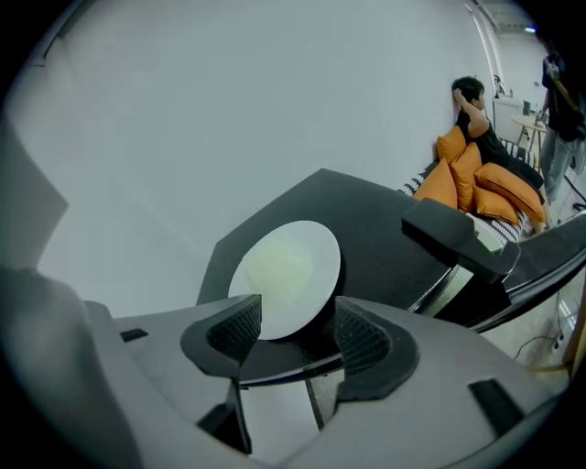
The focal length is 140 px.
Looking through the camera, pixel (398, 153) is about 0.466 metres away.
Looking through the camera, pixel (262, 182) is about 0.446 metres away.
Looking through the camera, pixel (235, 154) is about 0.395 metres away.
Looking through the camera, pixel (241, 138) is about 0.380 metres away.
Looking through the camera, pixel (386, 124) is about 0.415 metres away.
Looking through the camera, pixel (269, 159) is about 0.424 metres away.
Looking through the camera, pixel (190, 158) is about 0.362 metres away.
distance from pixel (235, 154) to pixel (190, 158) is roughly 0.156 metres
